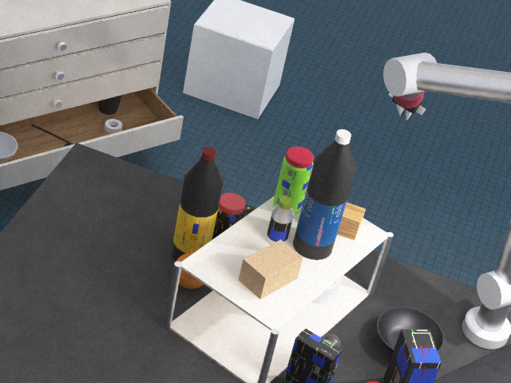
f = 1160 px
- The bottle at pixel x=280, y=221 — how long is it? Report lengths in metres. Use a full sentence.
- Measured along its longest side, the bottle at pixel x=280, y=221 is about 0.10 meters.
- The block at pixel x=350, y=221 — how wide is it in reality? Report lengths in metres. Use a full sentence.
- The breadth of the block at pixel x=350, y=221 is about 0.04 meters.
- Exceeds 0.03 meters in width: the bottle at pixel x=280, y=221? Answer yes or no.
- yes
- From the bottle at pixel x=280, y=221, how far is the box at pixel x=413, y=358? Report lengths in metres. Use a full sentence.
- The direct distance between the bottle at pixel x=280, y=221 and the box at pixel x=413, y=358 works out to 0.40 meters.
